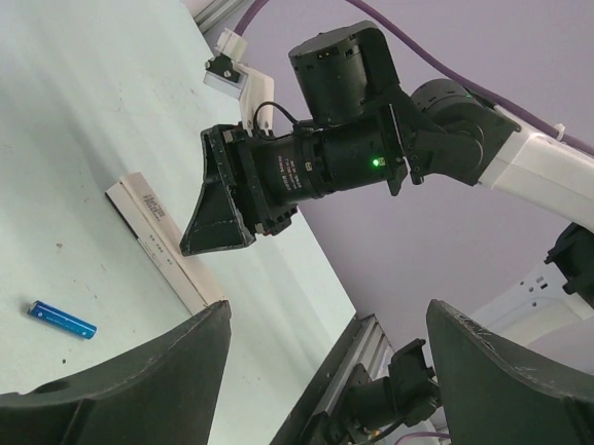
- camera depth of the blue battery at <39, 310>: 26cm
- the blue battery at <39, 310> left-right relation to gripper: left
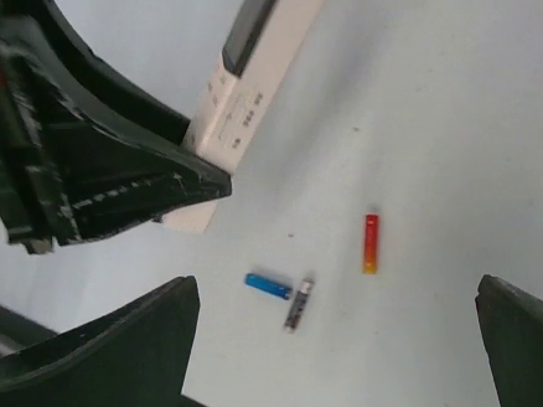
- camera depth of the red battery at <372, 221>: 36cm
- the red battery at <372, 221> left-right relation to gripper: right
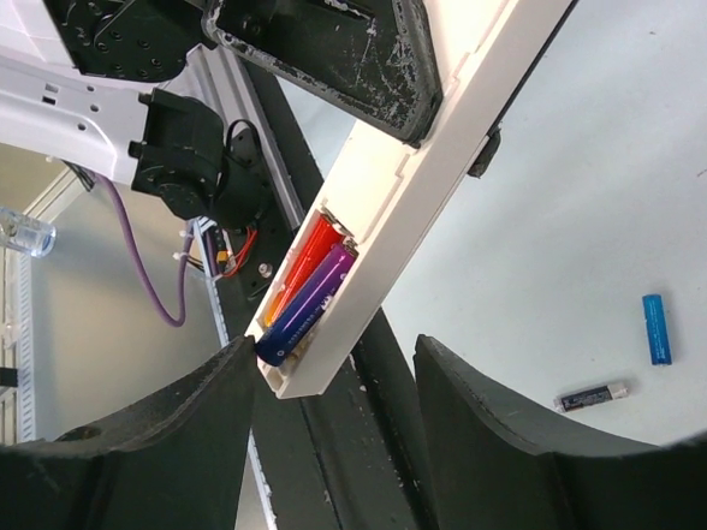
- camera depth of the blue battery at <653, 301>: 29cm
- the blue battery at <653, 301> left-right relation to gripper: right
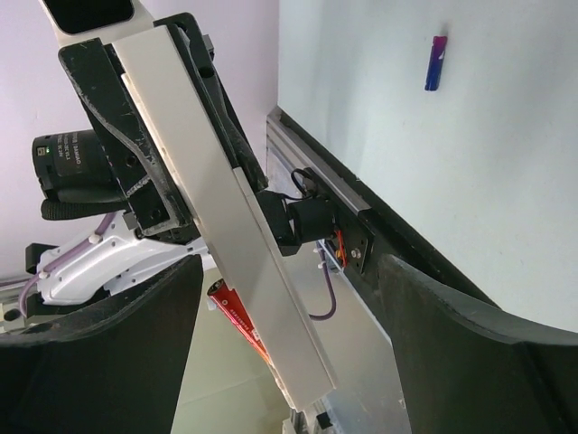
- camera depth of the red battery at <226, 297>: 14cm
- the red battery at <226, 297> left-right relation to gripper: left
